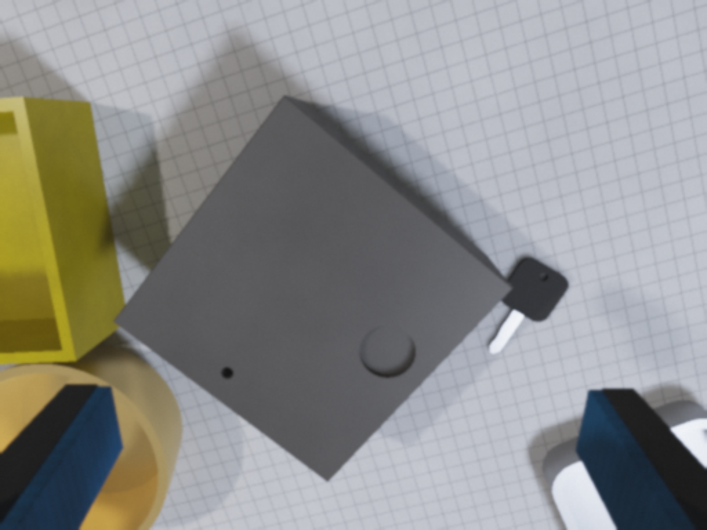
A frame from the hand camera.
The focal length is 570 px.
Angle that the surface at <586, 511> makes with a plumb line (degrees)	90 deg
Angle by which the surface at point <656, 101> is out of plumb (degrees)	90 deg
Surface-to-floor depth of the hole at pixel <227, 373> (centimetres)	0.9 centimetres
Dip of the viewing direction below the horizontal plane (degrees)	76 deg
